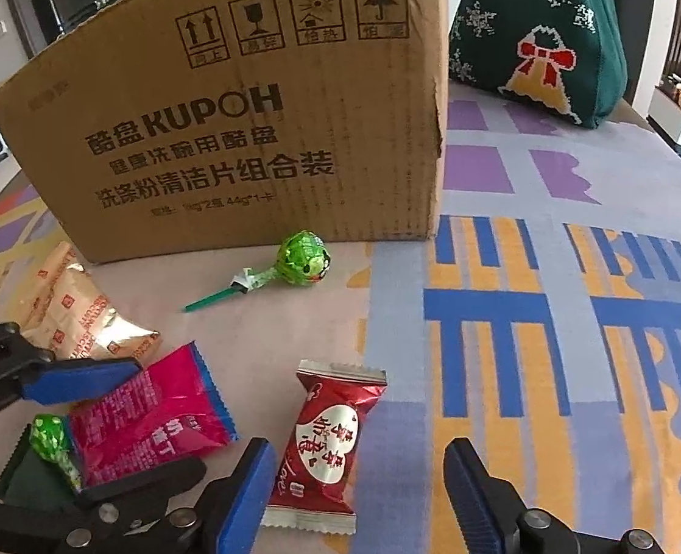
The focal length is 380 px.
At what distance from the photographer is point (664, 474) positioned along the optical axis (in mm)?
95

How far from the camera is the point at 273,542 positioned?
0.108 meters

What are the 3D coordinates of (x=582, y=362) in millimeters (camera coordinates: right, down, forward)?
(106, 33, 137)

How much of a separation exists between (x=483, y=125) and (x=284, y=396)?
261 mm

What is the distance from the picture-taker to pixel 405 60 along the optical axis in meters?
0.117

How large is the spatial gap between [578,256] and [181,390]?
210mm

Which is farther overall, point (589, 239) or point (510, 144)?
point (510, 144)

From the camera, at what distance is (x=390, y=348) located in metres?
0.155

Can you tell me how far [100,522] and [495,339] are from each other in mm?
164

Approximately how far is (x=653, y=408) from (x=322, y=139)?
0.608 ft

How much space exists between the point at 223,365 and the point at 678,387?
0.218 m

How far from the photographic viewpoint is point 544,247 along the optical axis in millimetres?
184

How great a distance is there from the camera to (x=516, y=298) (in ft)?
0.537

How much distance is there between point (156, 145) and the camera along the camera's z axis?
15.2 cm

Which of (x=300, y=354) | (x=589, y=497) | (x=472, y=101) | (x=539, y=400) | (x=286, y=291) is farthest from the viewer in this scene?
(x=472, y=101)

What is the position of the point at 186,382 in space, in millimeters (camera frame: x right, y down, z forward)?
(-67, 43, 146)

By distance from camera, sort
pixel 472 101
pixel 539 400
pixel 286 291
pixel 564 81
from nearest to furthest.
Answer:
1. pixel 539 400
2. pixel 286 291
3. pixel 564 81
4. pixel 472 101

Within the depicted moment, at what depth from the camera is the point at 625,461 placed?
105mm

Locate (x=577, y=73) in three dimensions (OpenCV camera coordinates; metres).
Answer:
(0.187, -0.179, 0.231)

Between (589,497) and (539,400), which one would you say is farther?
(539,400)

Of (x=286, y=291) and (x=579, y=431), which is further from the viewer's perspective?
(x=286, y=291)

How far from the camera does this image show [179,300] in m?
0.191
